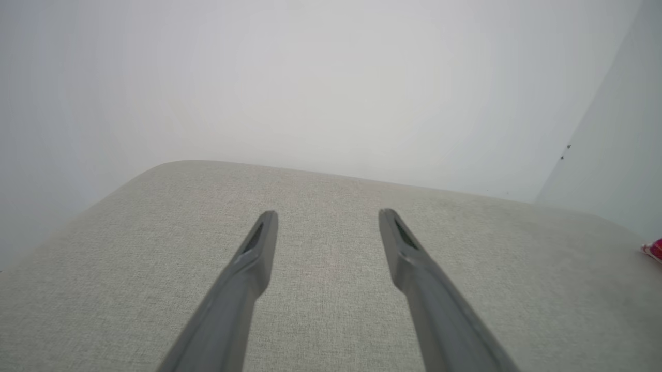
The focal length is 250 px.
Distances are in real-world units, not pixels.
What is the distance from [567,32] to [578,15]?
1.69 inches

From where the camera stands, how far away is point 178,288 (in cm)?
24.8

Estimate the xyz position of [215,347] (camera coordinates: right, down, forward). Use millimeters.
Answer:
(-26, 39, 57)

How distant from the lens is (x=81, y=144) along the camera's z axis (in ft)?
2.177

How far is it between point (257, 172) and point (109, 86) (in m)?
0.457

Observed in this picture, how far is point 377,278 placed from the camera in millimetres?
285

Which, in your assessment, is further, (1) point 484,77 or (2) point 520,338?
(1) point 484,77

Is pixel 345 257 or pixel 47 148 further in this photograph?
pixel 47 148

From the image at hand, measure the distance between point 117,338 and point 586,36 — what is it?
101.3cm

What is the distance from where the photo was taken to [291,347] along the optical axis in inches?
8.44

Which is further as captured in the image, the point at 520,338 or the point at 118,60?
the point at 118,60

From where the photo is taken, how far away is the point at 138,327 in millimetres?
210

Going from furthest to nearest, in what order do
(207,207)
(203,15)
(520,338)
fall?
(203,15) > (207,207) > (520,338)

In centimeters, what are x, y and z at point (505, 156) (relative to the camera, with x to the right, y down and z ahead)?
(50.4, -6.2, 73.2)

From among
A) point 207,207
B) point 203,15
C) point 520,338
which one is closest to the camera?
point 520,338

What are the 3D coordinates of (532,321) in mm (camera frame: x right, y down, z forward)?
(216, 154, 264)

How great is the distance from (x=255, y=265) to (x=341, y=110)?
2.008 feet

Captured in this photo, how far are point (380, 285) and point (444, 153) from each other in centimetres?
55.0

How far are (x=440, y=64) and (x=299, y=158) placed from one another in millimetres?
424

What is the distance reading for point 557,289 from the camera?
307mm

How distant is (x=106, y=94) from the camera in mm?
609

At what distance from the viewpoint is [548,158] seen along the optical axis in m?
0.738

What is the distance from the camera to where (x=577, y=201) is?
0.803 meters
